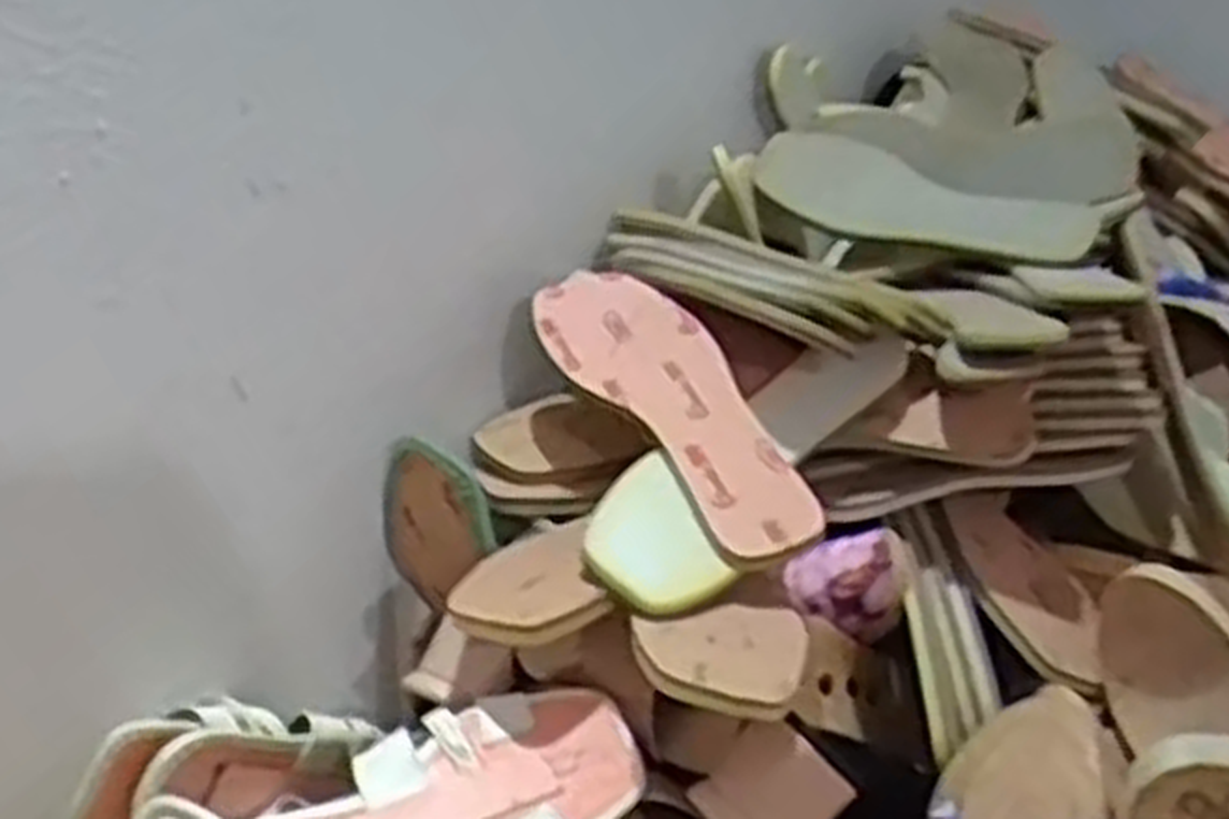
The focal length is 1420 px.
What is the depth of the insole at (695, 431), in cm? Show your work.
Edge pixels: (570, 274), (809, 545)
True size ~ 20.1 cm
Size in pixels = sqrt((809 - 570)**2 + (545 - 274)**2) = 361 px
Distance = focal length * true size / size in pixels = 1420 * 20.1 / 361 = 79.1 cm
